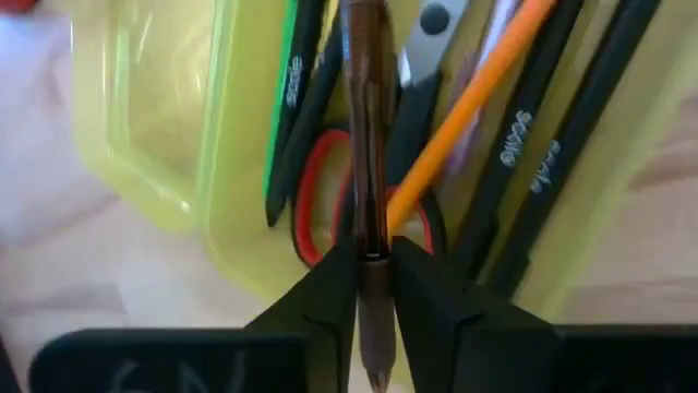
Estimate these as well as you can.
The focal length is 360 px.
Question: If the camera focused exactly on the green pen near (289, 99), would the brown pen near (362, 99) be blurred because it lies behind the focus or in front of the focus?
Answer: in front of the focus

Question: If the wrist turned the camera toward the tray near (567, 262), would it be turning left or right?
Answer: right

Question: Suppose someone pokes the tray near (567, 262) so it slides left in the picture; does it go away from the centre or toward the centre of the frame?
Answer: toward the centre

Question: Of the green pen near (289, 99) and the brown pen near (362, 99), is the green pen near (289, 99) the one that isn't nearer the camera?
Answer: yes

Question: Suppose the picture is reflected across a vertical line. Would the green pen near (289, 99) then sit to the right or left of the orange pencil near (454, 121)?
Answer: right

